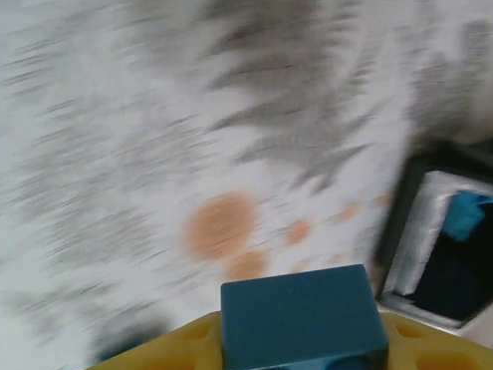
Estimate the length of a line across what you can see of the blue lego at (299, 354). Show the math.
True size ≈ 3.1 cm
Opposite edges: (224, 365), (386, 342)
Size in the image = √((386 - 224)² + (365 - 342)²) = 164 px
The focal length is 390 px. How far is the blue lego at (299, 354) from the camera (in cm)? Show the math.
Depth = focal length × true size / size in the image = 390 × 3.1 / 164 = 7.4 cm
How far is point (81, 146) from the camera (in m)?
0.140
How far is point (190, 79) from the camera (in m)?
0.153
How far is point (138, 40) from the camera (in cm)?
13.5
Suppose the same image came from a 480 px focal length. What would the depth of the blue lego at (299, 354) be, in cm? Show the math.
Depth = focal length × true size / size in the image = 480 × 3.1 / 164 = 9.1 cm
